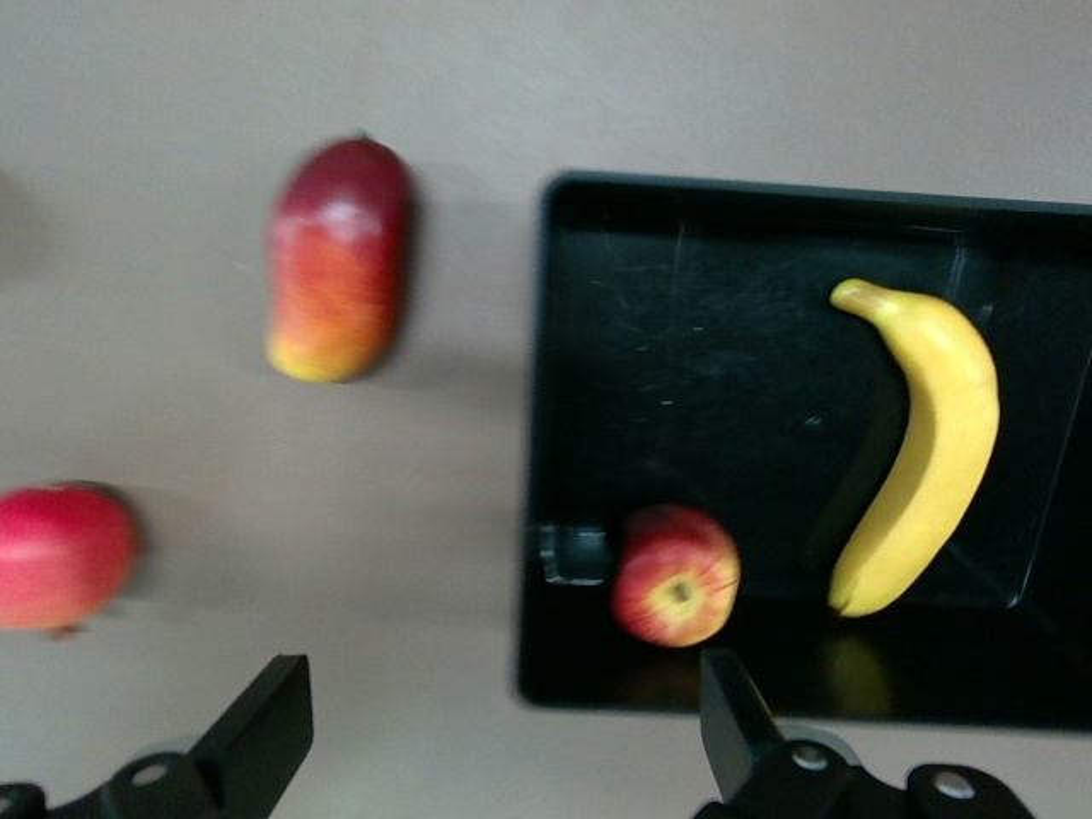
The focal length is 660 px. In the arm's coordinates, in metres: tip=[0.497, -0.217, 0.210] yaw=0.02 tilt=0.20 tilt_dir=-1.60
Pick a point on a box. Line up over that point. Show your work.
Box: pixel (534, 429)
Where the gripper would land: (530, 472)
Gap right in the picture ≈ 0.003 m
Gap up in the picture ≈ 0.020 m
Picture right, in the arm's axes = (cos(yaw), sin(yaw)) = (cos(0.02), sin(0.02)) = (1.000, 0.020)
Picture up, in the arm's axes = (-sin(yaw), cos(yaw)) = (-0.020, 1.000)
Move = gap right · picture right + gap up · picture up = 0.003 · (1.000, 0.020) + 0.020 · (-0.020, 1.000) = (0.003, 0.020) m
Target = tip + move = (0.497, -0.217) + (0.003, 0.020) = (0.500, -0.197) m
Length of the move = √(0.003² + 0.020²) = 0.02022 m
Lined up already (within 0.02 m)? 0.02022 ≥ 0.02, so no
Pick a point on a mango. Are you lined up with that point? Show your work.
Mango: pixel (338, 260)
Where the gripper would land: (530, 472)
Gap right in the picture ≈ -0.084 m
Gap up in the picture ≈ 0.091 m
Picture right, in the arm's axes = (cos(yaw), sin(yaw)) = (cos(0.02), sin(0.02)) = (1.000, 0.020)
Picture up, in the arm's axes = (-sin(yaw), cos(yaw)) = (-0.020, 1.000)
Move = gap right · picture right + gap up · picture up = -0.084 · (1.000, 0.020) + 0.091 · (-0.020, 1.000) = (-0.086, 0.089) m
Target = tip + move = (0.497, -0.217) + (-0.086, 0.089) = (0.411, -0.128) m
Length of the move = √((-0.086)² + 0.089²) = 0.124 m
Lined up (within 0.02 m)? 0.124 ≥ 0.02, so no
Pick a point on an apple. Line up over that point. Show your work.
Apple: pixel (676, 575)
Where the gripper would land: (530, 472)
Gap right in the picture ≈ 0.072 m
Gap up in the picture ≈ -0.068 m
Picture right, in the arm's axes = (cos(yaw), sin(yaw)) = (cos(0.02), sin(0.02)) = (1.000, 0.020)
Picture up, in the arm's axes = (-sin(yaw), cos(yaw)) = (-0.020, 1.000)
Move = gap right · picture right + gap up · picture up = 0.072 · (1.000, 0.020) + (-0.068) · (-0.020, 1.000) = (0.073, -0.067) m
Target = tip + move = (0.497, -0.217) + (0.073, -0.067) = (0.570, -0.284) m
Length of the move = √(0.073² + (-0.067)²) = 0.099 m
Lined up already (within 0.02 m)? 0.099 ≥ 0.02, so no
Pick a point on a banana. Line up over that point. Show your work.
Banana: pixel (932, 446)
Where the gripper would land: (530, 472)
Gap right in the picture ≈ 0.209 m
Gap up in the picture ≈ -0.010 m, ignoring height (the point only appears above the landing spot because of the viewpoint)
Picture right, in the arm's axes = (cos(yaw), sin(yaw)) = (cos(0.02), sin(0.02)) = (1.000, 0.020)
Picture up, in the arm's axes = (-sin(yaw), cos(yaw)) = (-0.020, 1.000)
Move = gap right · picture right + gap up · picture up = 0.209 · (1.000, 0.020) + (-0.010) · (-0.020, 1.000) = (0.209, -0.006) m
Target = tip + move = (0.497, -0.217) + (0.209, -0.006) = (0.706, -0.223) m
Length of the move = √(0.209² + (-0.006)²) = 0.209 m
Lined up already (within 0.02 m)? 0.209 ≥ 0.02, so no
